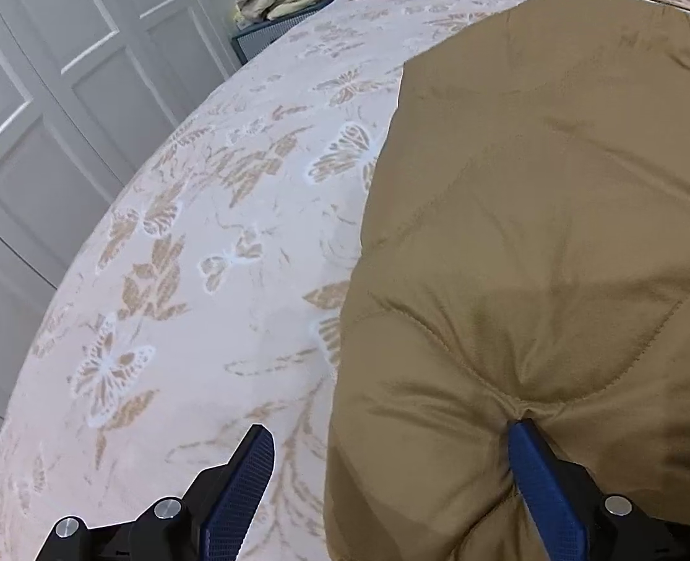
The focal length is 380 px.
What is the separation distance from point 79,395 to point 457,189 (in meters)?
0.344

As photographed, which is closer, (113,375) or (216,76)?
(113,375)

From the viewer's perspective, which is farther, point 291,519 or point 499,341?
point 291,519

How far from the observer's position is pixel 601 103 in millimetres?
109

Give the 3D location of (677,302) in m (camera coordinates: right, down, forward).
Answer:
(0.090, 0.002, 0.075)

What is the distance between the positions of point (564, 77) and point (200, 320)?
0.891 feet

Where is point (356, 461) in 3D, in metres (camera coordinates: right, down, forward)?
(0.003, 0.057, 0.112)

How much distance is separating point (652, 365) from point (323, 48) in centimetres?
74.0

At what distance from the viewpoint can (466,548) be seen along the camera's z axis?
0.086m

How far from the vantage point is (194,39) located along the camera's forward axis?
4.137 ft

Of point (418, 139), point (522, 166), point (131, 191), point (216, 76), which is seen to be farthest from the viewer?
point (216, 76)

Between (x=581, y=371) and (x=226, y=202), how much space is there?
1.141ft

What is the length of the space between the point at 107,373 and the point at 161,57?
4.421 ft

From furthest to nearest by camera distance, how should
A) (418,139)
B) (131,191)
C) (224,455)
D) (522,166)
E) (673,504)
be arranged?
1. (131,191)
2. (224,455)
3. (418,139)
4. (522,166)
5. (673,504)

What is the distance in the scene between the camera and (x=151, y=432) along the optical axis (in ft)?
0.741

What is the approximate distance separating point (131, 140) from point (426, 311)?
1.320 m

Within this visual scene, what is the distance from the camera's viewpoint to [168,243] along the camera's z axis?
36.1cm

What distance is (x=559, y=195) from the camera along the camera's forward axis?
10.5 cm

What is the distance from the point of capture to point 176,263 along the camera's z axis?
33.2 cm

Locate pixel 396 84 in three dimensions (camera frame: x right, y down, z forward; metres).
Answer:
(0.056, -0.240, 0.421)

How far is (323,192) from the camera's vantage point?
319mm

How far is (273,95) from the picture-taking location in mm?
530

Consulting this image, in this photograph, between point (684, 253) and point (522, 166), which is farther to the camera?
point (522, 166)
